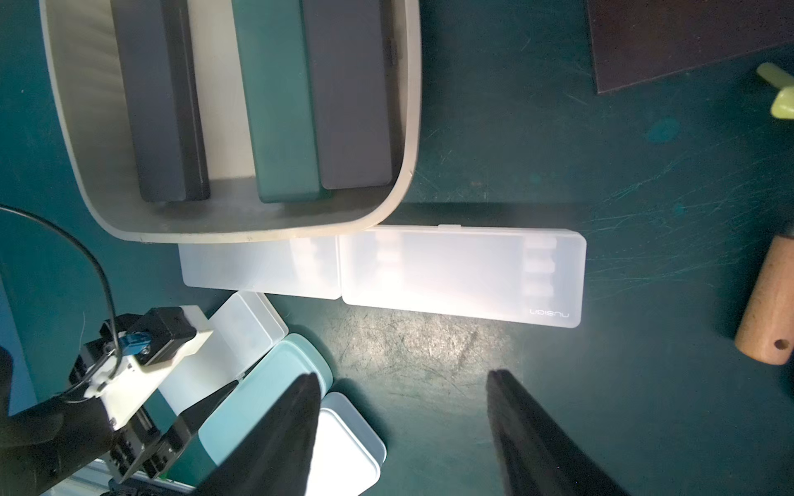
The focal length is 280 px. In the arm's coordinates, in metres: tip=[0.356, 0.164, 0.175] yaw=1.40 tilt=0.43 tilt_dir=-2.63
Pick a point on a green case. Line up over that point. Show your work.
Green case: at (269, 23)
Where the gripper would land: (449, 282)
Error right in the picture ≈ -0.155 m
Error up in the picture ≈ 0.198 m
Picture right, in the arm's axes = (cos(yaw), sin(yaw)) = (cos(1.40), sin(1.40)) = (0.170, 0.985)
Picture up, in the arm's axes = (-sin(yaw), cos(yaw)) = (-0.985, 0.170)
Move = error right × picture right + error up × picture up = -0.155 × (0.170, 0.985) + 0.198 × (-0.985, 0.170) = (-0.221, -0.119) m
Target = tip + move = (0.356, 0.164) + (-0.221, -0.119) = (0.135, 0.045) m
Distance to move = √((-0.221)² + (-0.119)²) = 0.251 m
Lined up already (within 0.02 m)? 0.251 ≥ 0.02, so no
